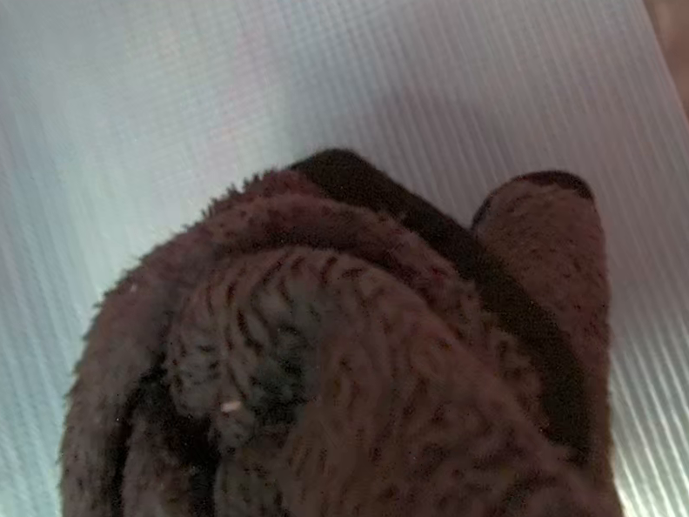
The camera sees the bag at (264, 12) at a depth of 7.0 in.
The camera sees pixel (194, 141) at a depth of 7.1 in.
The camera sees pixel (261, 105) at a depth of 7.0 in.
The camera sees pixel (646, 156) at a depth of 6.5 in.
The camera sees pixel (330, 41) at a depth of 6.9 in.
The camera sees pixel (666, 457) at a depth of 6.5 in.
